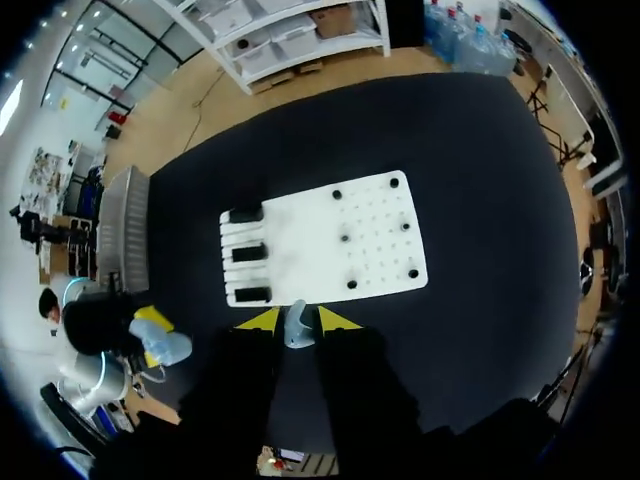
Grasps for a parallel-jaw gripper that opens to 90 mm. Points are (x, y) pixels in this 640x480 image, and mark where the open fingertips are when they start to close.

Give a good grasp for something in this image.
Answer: [[250, 240], [254, 268]]

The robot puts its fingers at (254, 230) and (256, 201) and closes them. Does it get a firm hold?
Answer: Yes

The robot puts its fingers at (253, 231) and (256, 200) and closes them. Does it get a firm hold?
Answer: Yes

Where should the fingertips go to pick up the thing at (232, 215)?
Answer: [[250, 202], [250, 230]]

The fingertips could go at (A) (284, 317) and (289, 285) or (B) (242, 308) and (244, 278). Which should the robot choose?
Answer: B

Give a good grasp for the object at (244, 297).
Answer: [[255, 280], [257, 307]]

